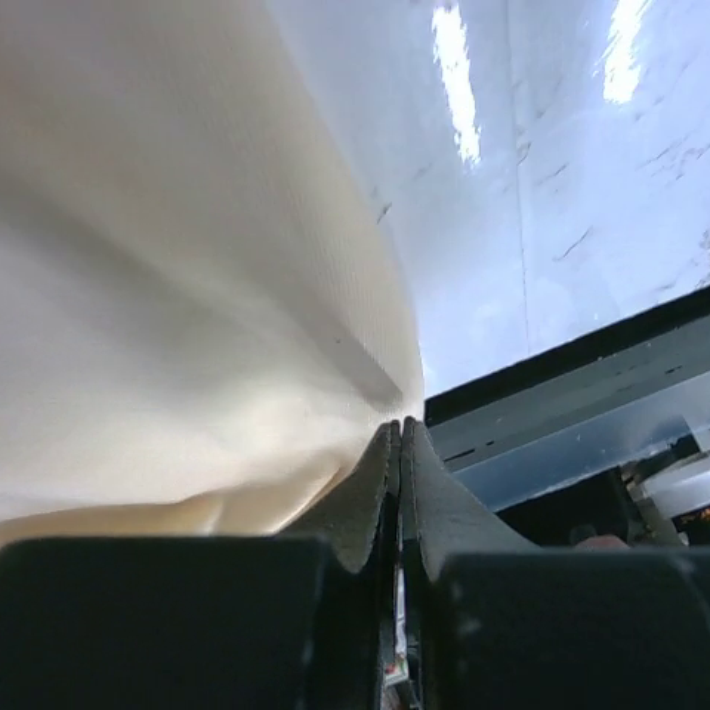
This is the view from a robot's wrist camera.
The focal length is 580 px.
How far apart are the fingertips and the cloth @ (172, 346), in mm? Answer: 60
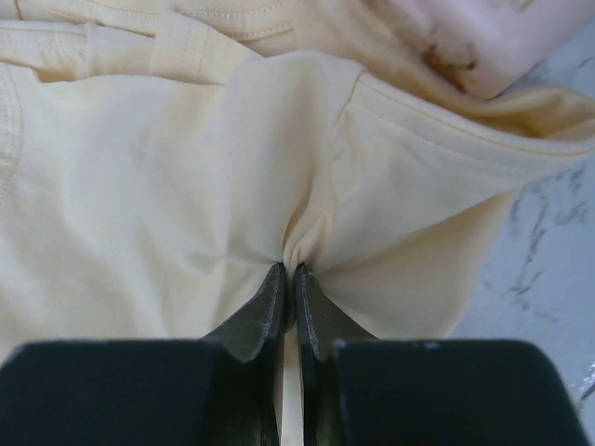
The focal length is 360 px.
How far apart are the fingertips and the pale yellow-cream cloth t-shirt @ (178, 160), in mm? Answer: 65
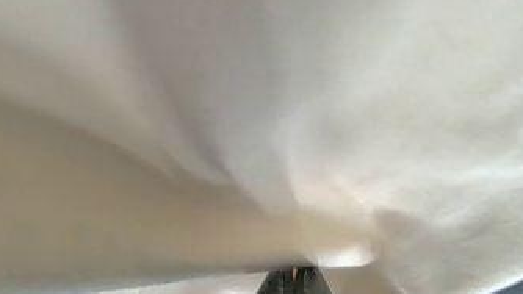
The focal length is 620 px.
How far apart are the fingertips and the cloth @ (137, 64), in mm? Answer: 67
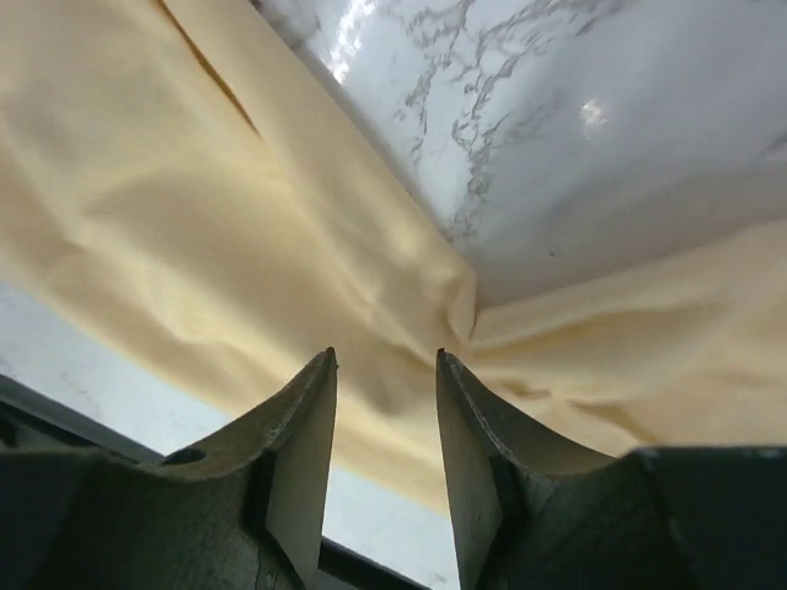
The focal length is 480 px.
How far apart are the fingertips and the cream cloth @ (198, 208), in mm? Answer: 85
